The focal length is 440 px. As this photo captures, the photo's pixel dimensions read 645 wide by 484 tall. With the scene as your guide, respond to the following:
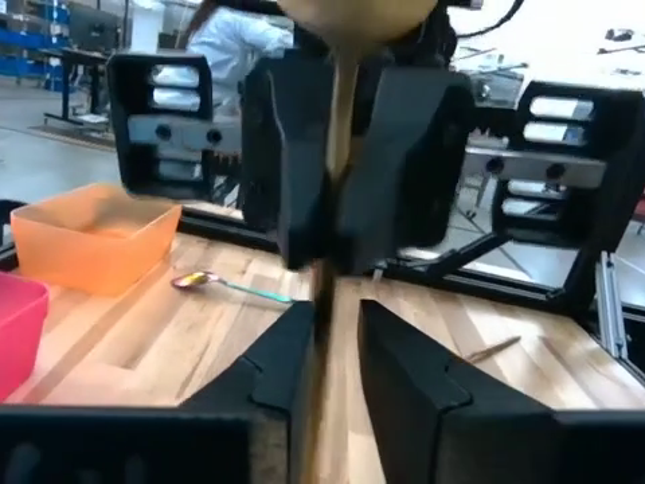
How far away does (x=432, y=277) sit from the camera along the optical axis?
0.67 metres

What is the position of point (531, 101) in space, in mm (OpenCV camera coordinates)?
(73, -49, 156)

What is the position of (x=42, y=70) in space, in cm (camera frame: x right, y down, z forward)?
(-358.7, -219.3, 536.0)

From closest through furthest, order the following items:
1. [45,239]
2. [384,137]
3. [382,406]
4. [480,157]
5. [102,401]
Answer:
1. [382,406]
2. [384,137]
3. [480,157]
4. [102,401]
5. [45,239]

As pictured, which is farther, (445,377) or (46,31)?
(46,31)

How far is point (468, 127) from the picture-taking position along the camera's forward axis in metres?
0.15

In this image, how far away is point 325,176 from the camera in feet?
0.35

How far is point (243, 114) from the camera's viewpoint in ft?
0.49

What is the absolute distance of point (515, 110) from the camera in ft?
0.52

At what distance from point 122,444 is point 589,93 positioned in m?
0.17

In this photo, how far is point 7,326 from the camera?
26.7 centimetres

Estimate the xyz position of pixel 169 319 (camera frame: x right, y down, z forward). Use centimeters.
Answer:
(-15.4, 7.8, 43.0)

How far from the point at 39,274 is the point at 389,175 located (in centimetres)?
44.9

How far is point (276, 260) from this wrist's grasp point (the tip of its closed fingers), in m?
0.53

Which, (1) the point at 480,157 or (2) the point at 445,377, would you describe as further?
(1) the point at 480,157

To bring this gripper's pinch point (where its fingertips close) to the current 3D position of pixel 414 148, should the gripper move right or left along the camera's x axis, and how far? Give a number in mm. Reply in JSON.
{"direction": "right", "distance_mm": 22}

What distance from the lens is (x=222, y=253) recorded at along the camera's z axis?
2.043ft

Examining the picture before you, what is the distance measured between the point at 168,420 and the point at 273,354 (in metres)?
0.04

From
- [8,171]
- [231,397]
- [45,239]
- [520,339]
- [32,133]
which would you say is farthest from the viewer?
[32,133]

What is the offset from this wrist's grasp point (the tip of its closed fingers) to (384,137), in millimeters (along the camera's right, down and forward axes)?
(13, -49, 14)

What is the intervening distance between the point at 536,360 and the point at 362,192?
1.646 ft

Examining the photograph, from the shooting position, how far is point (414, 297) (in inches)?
24.42

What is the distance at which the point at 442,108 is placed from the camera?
137mm

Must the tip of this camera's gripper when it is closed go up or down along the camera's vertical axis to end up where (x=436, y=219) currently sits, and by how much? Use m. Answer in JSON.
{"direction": "up", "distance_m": 0.028}

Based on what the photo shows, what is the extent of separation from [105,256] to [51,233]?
2.21 inches

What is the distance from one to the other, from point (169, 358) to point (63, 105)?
631.0cm

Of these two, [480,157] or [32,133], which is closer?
[480,157]
